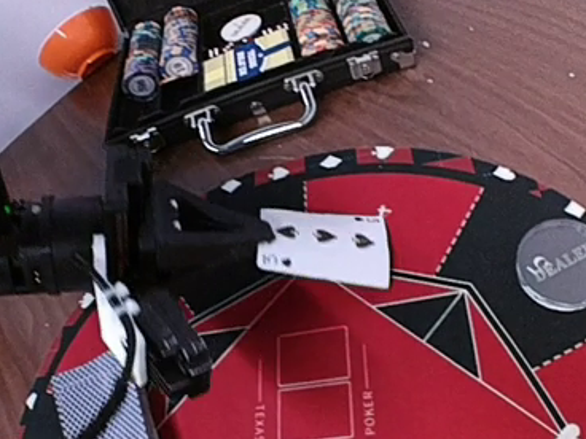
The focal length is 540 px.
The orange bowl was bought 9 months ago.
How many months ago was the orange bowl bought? The orange bowl was bought 9 months ago.
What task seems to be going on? Handling or dealing a playing card
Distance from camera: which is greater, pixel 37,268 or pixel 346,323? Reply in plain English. Pixel 346,323 is the farther one.
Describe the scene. A black robotic gripper holds a three of spades over a red and black poker mat on a wooden table. A round dealer button lies on the mat at the right. Behind it are an open black case of poker chips and cards, and an orange bowl.
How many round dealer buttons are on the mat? One
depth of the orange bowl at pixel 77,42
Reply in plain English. The camera is 61.4 centimetres from the orange bowl at pixel 77,42.
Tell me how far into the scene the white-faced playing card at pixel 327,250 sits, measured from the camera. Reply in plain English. Looks like 35.6 centimetres.
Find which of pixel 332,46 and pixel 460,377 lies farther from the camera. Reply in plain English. Pixel 332,46 is more distant.
